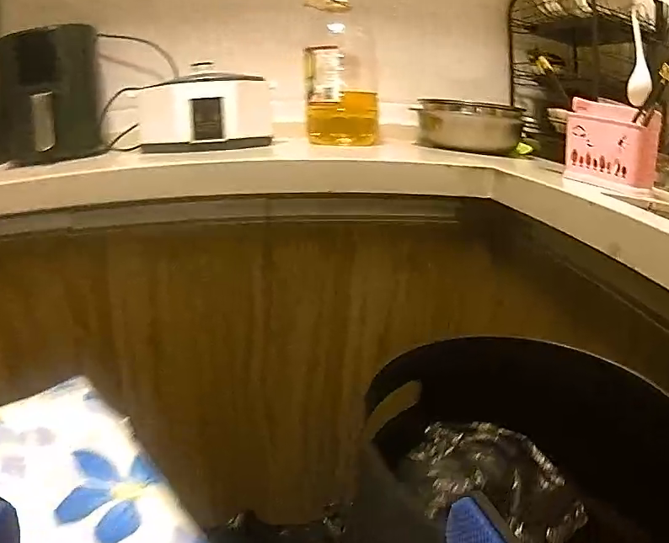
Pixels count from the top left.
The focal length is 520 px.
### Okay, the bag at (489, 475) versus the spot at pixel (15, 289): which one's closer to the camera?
the bag at (489, 475)

